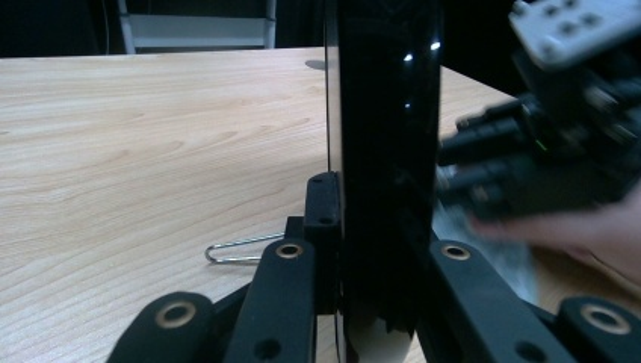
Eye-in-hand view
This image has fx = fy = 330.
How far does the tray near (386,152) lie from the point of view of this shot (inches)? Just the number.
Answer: 2.3
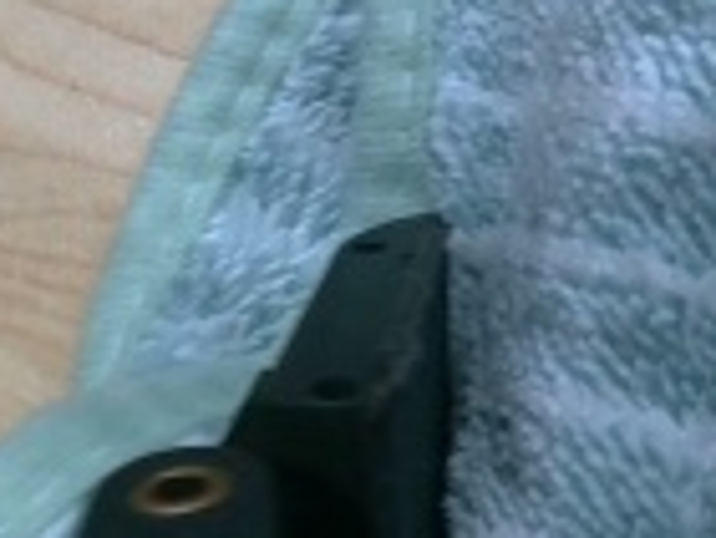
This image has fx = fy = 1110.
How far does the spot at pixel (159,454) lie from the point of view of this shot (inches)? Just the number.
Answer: 3.0
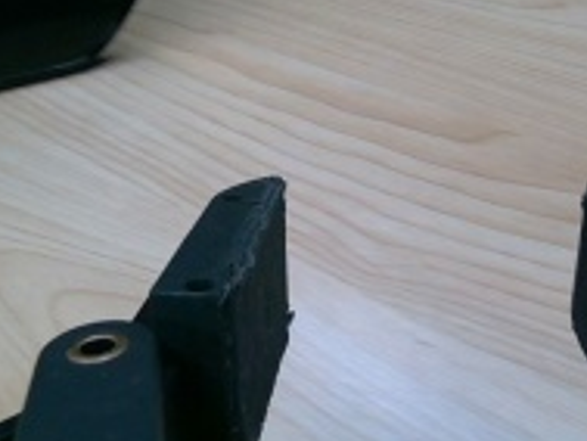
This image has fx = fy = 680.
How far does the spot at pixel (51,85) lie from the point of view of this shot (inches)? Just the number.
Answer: 10.6
